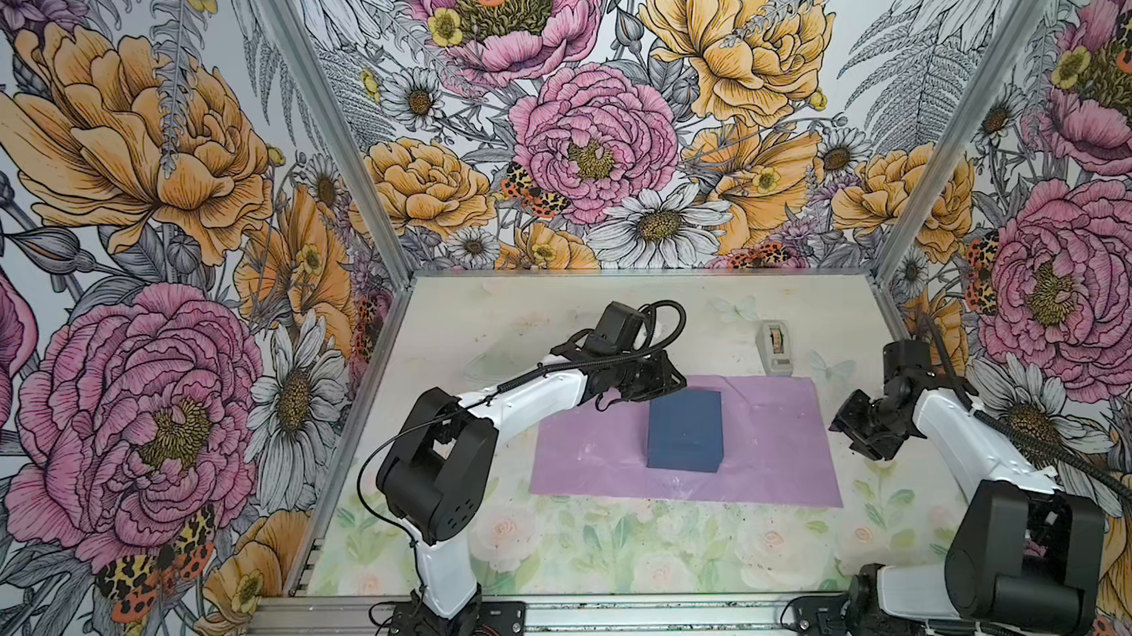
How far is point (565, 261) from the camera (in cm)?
127.2
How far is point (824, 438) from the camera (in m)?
0.96
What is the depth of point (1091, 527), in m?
0.43
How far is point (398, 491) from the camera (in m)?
0.50
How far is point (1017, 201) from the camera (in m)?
0.87
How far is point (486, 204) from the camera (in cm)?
113.6
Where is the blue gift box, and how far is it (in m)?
(685, 431), 0.889 m
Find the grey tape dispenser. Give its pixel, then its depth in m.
(773, 335), 1.060 m
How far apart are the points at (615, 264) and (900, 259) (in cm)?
69.6
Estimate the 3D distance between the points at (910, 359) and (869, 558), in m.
0.36
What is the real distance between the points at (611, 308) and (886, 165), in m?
0.74
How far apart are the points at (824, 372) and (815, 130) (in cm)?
49.7
